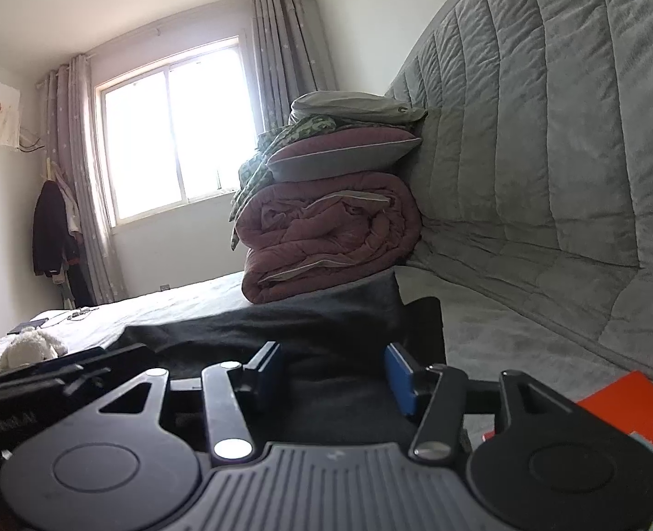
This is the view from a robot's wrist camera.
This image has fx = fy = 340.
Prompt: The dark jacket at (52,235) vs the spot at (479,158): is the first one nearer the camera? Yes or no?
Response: no

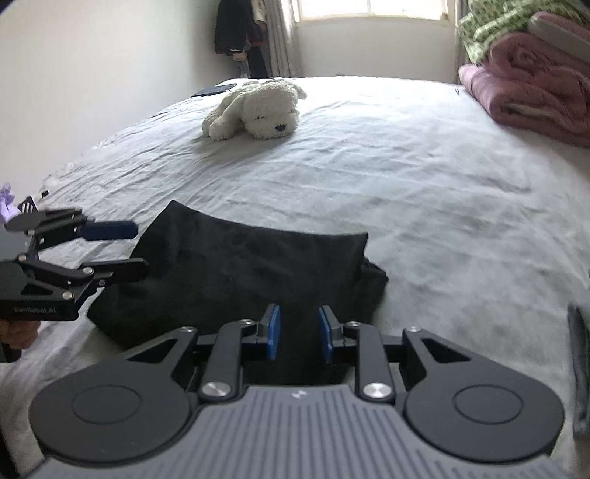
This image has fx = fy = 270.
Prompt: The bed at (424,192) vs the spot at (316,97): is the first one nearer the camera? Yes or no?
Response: yes

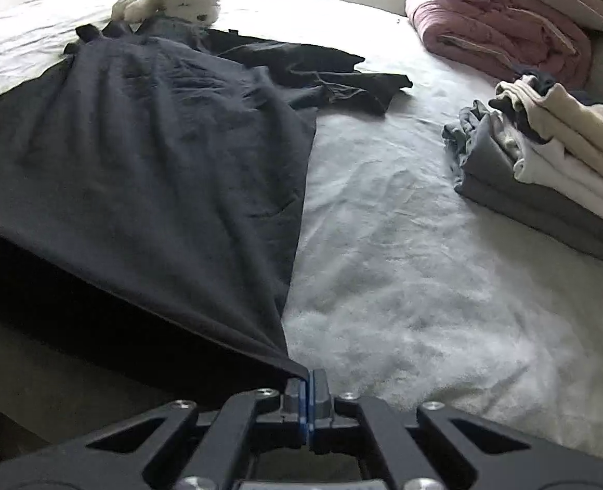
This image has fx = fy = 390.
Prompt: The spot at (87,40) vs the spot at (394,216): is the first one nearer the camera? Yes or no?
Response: no

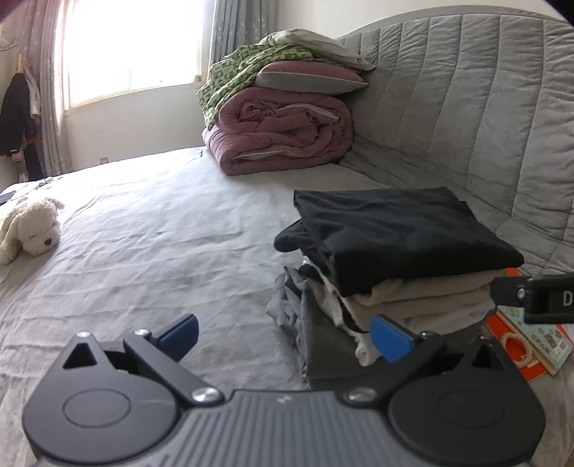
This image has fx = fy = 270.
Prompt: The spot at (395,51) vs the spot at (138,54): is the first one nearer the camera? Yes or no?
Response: yes

